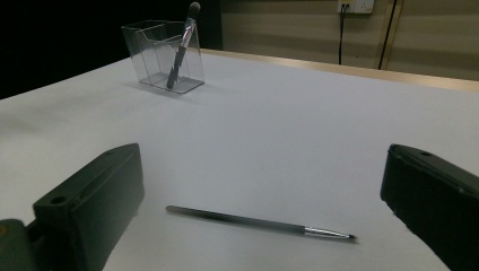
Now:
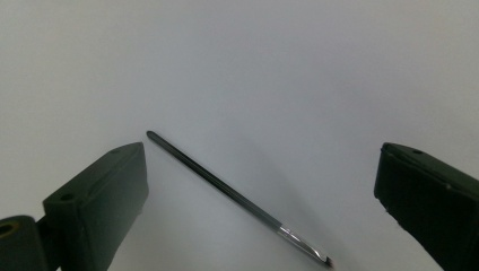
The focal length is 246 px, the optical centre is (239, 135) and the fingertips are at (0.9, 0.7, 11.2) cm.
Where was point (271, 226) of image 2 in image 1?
[294, 232]
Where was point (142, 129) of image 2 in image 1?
[162, 205]
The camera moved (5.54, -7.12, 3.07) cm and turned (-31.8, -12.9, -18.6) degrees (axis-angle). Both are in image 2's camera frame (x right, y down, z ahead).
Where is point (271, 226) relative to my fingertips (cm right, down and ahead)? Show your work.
Same point in image 1: (294, 232)
Lens distortion: small
Without the rotation = (294, 232) rotated by (31.8, 12.9, 18.6) degrees = (337, 115)
Shift in y = 115 − 226 = -111 px
Pixels from centre = 115 − 135 = -20 px
Depth = (focal length × move down − pixels from centre × move ahead) / shift = (246 × (-7.12) − (-20) × 3.07) / (-111) = (-1751.52 − (-61.4)) / (-111) = -1690.12 / (-111) = 15.2 cm
Right of the camera = (x − centre x) × depth / focal length = (271 − 239) × 15.2 / 246 = 2.0 cm
Down from the camera = (y − centre y) × depth / focal length = (226 − 135) × 15.2 / 246 = 5.6 cm
From the fingertips = (right, down, depth) − fingertips = (2.0, 5.6, 15.2) − (0.9, 0.7, 11.2) = (1.1, 4.9, 4.0) cm
Between the fingers? no
